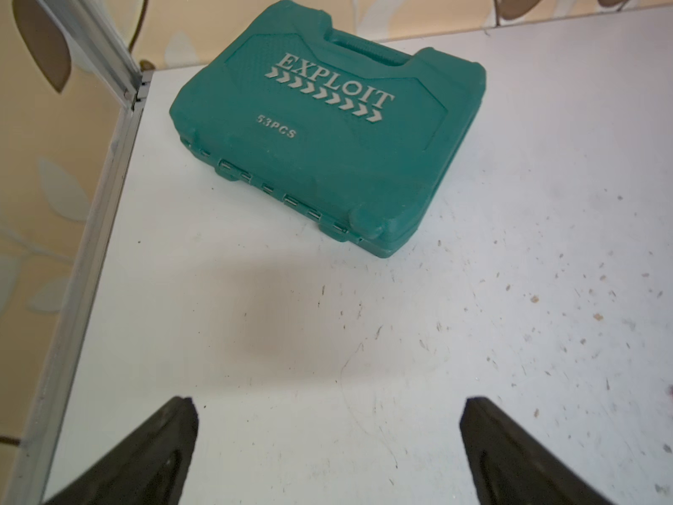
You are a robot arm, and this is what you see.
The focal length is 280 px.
Q: Before grasping the teal storage box at column 315, row 114, should you move the gripper right? Reply YES or NO.
A: NO
Q: I need the approach-axis distance from the fingertips to the teal storage box at column 315, row 114. Report lengths in inches. Number only.
A: 7.8
